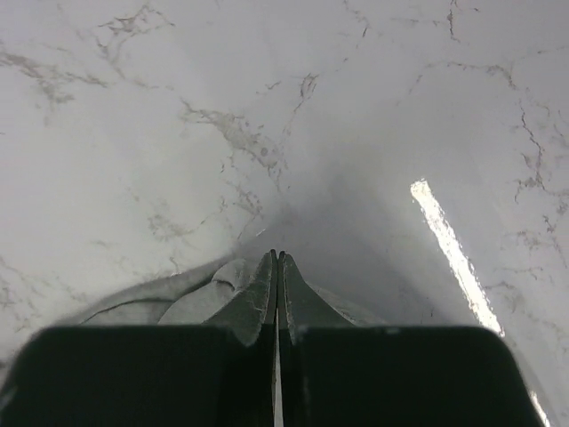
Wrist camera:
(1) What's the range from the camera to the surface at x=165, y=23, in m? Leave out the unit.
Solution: 0.195
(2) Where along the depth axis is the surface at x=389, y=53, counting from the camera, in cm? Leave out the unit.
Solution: 16.9
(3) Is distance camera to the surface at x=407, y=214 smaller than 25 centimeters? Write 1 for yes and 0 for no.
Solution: 1
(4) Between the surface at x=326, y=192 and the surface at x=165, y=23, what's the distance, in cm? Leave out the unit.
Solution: 13.2
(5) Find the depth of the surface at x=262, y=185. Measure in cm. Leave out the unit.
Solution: 20.4
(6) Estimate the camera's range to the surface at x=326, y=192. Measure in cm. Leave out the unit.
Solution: 19.5
